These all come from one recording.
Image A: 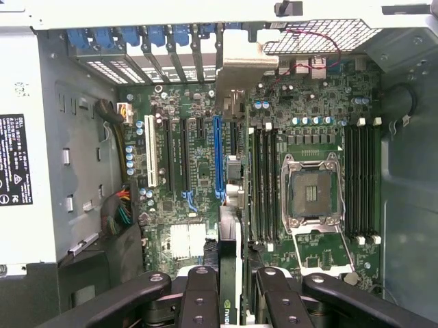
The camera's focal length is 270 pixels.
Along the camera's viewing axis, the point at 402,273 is 310 millimetres out.
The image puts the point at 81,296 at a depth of 209 millimetres.
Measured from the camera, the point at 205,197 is 340 millimetres away.
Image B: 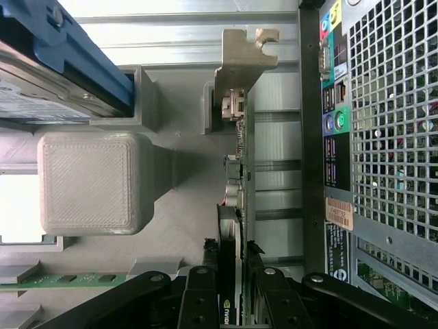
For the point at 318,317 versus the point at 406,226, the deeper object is the point at 406,226.
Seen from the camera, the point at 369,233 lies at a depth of 152 millimetres.
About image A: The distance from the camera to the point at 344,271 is 301 millimetres.
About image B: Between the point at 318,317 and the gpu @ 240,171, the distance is 79 millimetres.
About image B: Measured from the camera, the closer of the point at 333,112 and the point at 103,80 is the point at 103,80.
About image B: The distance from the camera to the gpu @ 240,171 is 150 millimetres.
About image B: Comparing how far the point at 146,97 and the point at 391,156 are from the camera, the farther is the point at 146,97.
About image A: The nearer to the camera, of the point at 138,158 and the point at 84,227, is the point at 84,227.
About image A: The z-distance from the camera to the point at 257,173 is 337 millimetres.
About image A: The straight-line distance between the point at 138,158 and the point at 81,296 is 167 millimetres.
